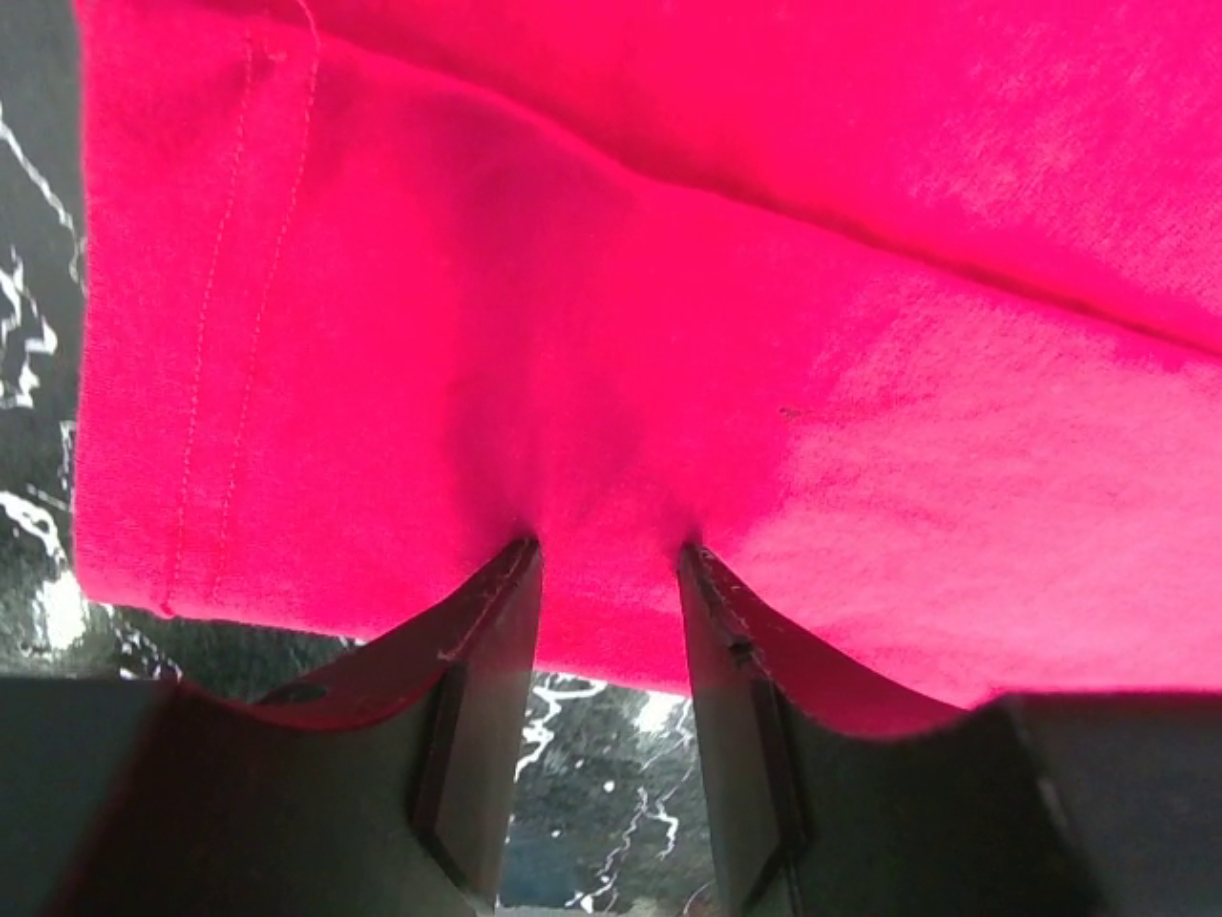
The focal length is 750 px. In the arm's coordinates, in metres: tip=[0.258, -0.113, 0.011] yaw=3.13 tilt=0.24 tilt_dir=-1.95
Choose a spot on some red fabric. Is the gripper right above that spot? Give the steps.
Red fabric: pixel (833, 291)
Spot straight below the gripper: (604, 561)
Gap right in the picture: about 0.036 m
Gap up in the picture: about 0.056 m
Picture right, in the arm's axes = (cos(yaw), sin(yaw)) = (cos(3.13), sin(3.13)) = (-1.000, 0.012)
Picture up, in the arm's axes = (-sin(yaw), cos(yaw)) = (-0.012, -1.000)
Move = gap right * picture right + gap up * picture up = 0.036 * (-1.000, 0.012) + 0.056 * (-0.012, -1.000) = (-0.037, -0.056) m
Goal = tip + move = (0.258, -0.113) + (-0.037, -0.056) = (0.221, -0.169) m
Length of the move = sqrt((-0.037)^2 + (-0.056)^2) = 0.067 m
Lined up (within 0.02 m)? 0.067 >= 0.02, so no
